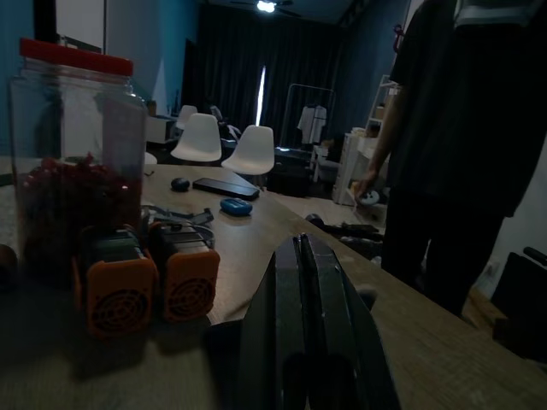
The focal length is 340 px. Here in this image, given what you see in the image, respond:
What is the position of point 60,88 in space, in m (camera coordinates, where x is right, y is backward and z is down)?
(-0.192, -0.302, -0.106)

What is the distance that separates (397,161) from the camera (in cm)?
106.5

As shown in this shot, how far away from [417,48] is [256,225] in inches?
30.45

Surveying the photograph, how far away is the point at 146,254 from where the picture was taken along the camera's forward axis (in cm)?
30.6

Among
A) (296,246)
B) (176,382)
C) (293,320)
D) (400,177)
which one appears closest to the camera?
(293,320)

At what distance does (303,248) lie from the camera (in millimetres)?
96

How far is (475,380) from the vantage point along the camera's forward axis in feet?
1.062

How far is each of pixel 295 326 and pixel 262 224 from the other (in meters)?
0.605

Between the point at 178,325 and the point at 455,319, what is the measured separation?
349 mm

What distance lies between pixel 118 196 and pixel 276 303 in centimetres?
32.7

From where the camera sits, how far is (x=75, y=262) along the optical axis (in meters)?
0.328

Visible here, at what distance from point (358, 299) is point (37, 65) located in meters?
0.349

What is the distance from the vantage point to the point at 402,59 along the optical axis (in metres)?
1.052

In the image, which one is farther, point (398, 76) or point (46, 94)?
point (398, 76)

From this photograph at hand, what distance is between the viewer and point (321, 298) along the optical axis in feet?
0.242

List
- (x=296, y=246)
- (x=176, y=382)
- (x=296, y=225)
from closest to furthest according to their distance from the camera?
(x=296, y=246) → (x=176, y=382) → (x=296, y=225)

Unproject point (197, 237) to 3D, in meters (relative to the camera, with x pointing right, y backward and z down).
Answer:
(-0.079, -0.349, 0.031)

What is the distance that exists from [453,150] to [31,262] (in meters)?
0.985

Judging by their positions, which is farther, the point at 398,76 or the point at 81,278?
the point at 398,76

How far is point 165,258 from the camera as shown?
31.7cm

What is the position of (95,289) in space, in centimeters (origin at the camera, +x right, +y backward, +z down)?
(-14.0, -26.4, 6.5)

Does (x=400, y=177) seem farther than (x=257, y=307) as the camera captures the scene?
Yes

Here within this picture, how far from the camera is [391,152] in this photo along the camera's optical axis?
44.65 inches
